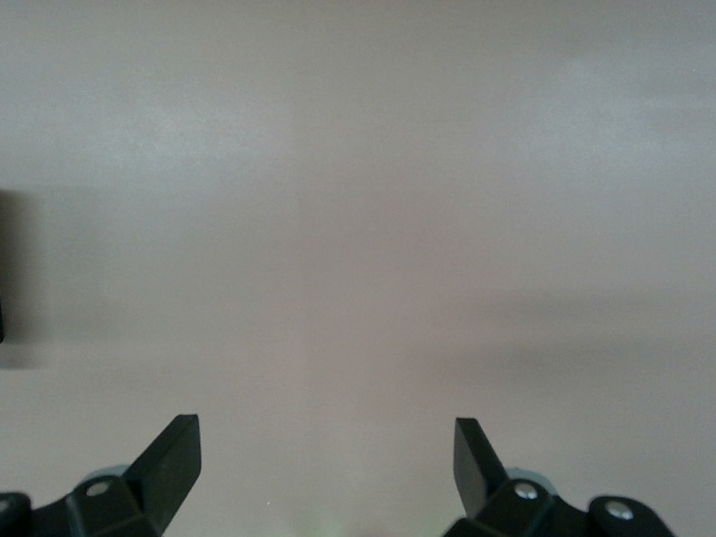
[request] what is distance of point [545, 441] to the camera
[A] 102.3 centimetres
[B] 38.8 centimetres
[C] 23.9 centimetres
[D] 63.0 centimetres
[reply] [D]
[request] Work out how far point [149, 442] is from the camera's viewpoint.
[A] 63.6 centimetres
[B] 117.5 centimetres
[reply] [A]
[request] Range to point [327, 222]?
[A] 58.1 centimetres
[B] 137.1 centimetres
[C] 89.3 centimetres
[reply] [A]
